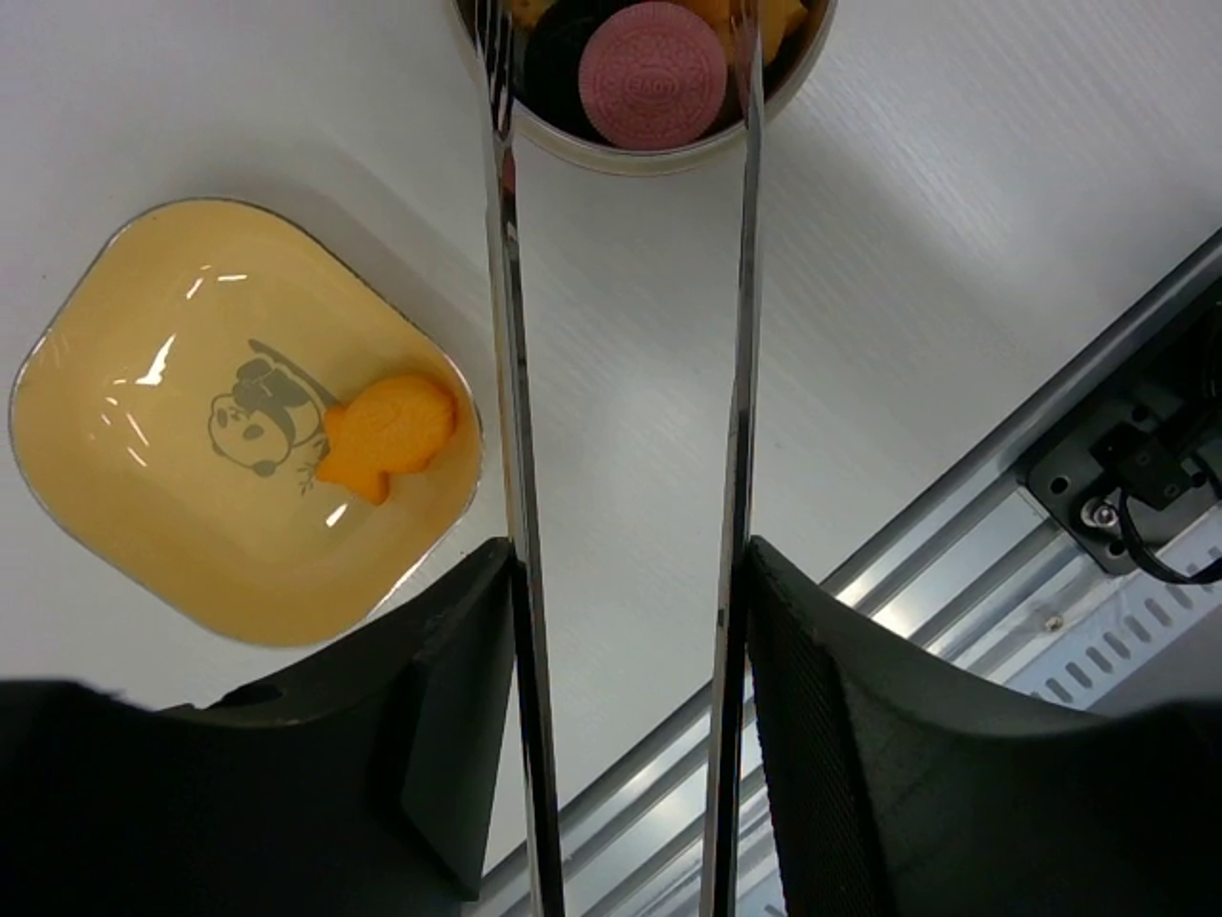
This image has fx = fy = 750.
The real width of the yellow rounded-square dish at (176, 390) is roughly 146 mm.
